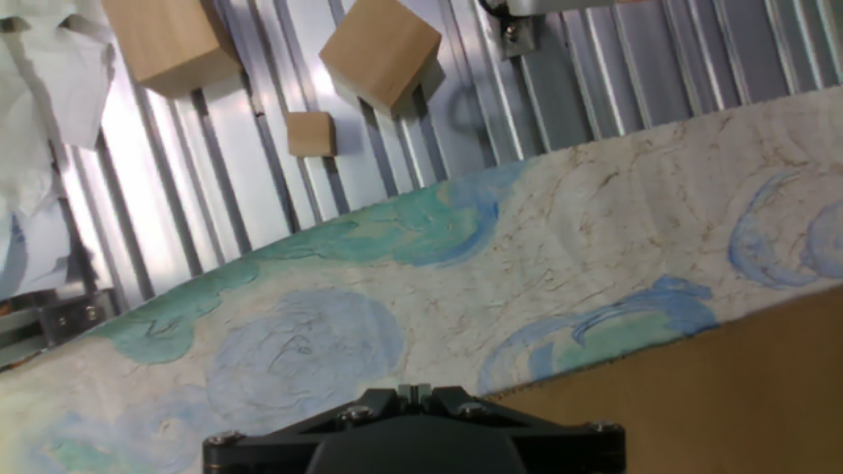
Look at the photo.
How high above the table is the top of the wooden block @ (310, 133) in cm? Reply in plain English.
It reaches 3.2 centimeters.
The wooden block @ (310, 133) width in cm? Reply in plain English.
roughly 3.2 centimeters
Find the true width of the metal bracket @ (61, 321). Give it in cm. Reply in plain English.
About 2.4 centimeters across.
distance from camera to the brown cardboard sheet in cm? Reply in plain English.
Somewhere near 45.9 centimeters.
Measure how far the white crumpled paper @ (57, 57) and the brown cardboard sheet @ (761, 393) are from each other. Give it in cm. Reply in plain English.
Around 58.7 centimeters.
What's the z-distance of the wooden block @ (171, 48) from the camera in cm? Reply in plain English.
The camera is 39.0 centimeters from the wooden block @ (171, 48).
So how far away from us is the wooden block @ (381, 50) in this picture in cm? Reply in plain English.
The wooden block @ (381, 50) sits about 39.2 centimeters away.
